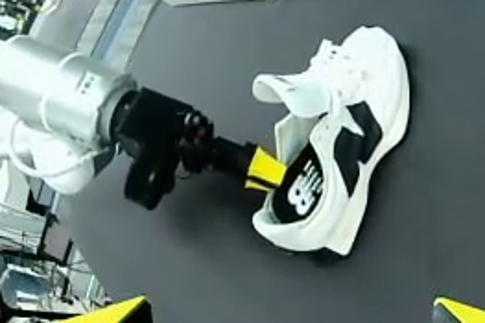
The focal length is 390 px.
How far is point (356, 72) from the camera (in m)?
0.433
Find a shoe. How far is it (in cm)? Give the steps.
Pixel: (345, 102)
Endpoints: (331, 45), (331, 250)
Size in pixels = 250 - 45 = 205 px
True size ≈ 24.1 cm
Distance = focal length · true size / size in pixels = 390 · 24.1 / 205 = 45.8 cm
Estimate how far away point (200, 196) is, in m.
0.637
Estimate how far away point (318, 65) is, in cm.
43.9
